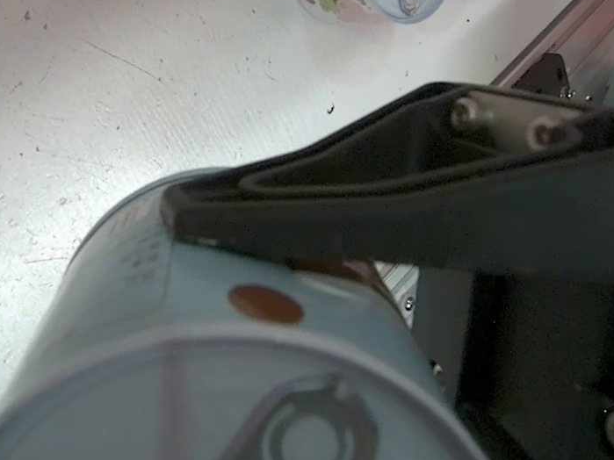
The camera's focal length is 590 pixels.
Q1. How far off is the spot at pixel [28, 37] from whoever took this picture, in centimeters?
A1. roughly 25.3 centimetres

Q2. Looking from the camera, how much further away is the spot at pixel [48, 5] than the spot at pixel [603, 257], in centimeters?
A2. roughly 16.1 centimetres

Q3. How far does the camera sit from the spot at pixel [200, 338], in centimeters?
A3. roughly 6.9 centimetres

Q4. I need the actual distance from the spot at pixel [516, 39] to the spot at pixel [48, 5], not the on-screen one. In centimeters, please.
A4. roughly 37.3 centimetres

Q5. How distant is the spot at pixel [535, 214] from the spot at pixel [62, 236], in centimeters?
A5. roughly 25.5 centimetres

